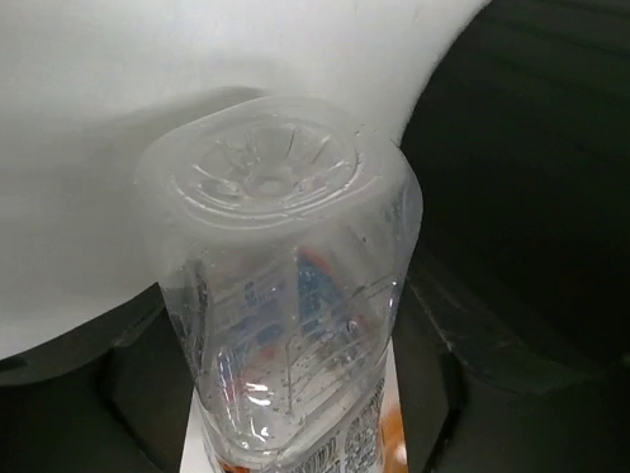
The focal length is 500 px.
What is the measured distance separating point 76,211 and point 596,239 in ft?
0.510

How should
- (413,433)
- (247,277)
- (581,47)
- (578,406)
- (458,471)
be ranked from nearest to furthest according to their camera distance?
(578,406) → (458,471) → (413,433) → (247,277) → (581,47)

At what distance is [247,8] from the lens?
0.146m

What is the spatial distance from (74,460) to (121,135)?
0.103 metres

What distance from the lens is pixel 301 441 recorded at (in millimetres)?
136

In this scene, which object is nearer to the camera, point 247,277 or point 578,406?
point 578,406

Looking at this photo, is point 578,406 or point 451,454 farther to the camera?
point 451,454

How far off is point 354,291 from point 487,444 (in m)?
0.088

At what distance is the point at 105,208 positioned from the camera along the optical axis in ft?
0.522

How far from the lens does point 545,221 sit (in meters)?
0.155

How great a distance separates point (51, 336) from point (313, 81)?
0.422 feet

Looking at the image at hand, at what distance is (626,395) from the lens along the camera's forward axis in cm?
4.0

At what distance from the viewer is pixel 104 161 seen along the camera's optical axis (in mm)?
150

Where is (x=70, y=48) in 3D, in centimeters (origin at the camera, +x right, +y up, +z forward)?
(-6.4, 4.9, 12.8)

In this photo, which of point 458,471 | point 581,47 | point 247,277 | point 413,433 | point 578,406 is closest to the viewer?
point 578,406

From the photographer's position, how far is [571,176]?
0.148m

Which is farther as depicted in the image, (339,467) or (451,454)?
(339,467)

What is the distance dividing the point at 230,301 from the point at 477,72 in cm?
12.5

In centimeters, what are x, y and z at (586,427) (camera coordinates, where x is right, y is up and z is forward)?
(2.5, -1.8, 4.6)

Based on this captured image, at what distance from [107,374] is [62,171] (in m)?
0.089

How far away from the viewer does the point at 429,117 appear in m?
0.198

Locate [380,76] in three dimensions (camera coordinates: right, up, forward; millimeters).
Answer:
(25, 60, 186)

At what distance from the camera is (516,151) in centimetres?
16.4
